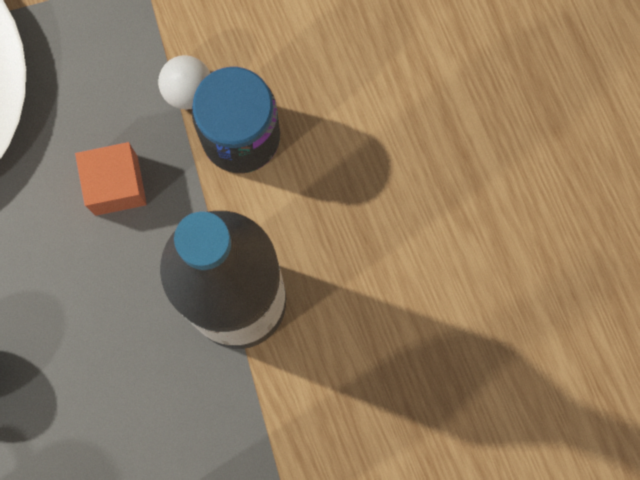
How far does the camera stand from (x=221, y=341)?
0.883 m

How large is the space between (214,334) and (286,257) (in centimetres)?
15.1

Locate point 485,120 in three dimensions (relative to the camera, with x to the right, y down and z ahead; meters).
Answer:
(0.135, -0.098, 0.977)

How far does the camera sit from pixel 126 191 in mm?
924

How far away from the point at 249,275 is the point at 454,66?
0.337m

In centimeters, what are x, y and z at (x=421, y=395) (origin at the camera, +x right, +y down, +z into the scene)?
(8.0, 12.2, 94.1)

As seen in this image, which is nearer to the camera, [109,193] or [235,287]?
[235,287]

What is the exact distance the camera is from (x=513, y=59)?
986 millimetres

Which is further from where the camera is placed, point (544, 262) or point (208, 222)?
point (544, 262)

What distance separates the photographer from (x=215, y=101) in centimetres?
88.3

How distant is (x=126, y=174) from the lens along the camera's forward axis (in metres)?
0.926

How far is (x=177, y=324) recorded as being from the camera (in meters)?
0.950

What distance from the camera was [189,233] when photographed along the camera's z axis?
0.656m

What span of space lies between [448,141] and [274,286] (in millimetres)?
271

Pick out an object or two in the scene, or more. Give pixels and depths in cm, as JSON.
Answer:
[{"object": "bottle", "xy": [224, 278], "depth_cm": 71.5}, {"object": "block", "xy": [110, 179], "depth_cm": 92.5}]

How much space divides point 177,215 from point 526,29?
32.6 centimetres

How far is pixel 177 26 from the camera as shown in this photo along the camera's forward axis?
991 millimetres

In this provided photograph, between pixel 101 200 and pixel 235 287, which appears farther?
pixel 101 200
